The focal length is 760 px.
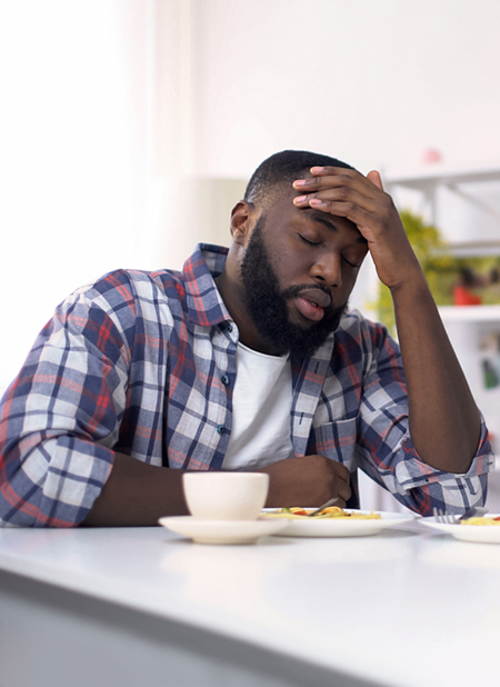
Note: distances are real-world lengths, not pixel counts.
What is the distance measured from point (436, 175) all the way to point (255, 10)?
1.33m

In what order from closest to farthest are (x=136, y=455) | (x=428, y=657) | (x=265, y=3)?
(x=428, y=657) → (x=136, y=455) → (x=265, y=3)

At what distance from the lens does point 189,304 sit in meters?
1.24

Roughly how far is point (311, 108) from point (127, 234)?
3.41 ft

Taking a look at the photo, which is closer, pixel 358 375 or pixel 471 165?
pixel 358 375

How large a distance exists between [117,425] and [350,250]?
18.0 inches

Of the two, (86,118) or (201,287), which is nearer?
(201,287)

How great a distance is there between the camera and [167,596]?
0.44m

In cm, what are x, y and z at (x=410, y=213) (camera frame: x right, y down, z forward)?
(59, -47, 278)

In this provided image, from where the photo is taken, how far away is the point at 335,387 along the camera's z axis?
4.35ft

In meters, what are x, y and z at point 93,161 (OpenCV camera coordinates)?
(-0.59, -0.69, 2.88)

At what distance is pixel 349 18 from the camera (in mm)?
3275

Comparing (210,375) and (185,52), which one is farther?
(185,52)

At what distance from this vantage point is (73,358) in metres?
0.98

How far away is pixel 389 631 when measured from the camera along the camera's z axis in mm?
373

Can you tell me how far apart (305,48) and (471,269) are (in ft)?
4.34

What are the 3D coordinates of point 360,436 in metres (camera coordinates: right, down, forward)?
(0.20, 0.17, 1.37)

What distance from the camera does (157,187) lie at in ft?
6.61

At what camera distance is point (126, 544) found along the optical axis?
2.25 ft

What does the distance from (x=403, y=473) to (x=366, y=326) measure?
339 mm

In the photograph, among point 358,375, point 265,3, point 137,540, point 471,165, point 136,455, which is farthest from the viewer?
point 265,3

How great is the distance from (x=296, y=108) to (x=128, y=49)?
771 millimetres

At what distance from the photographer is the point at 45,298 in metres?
2.59
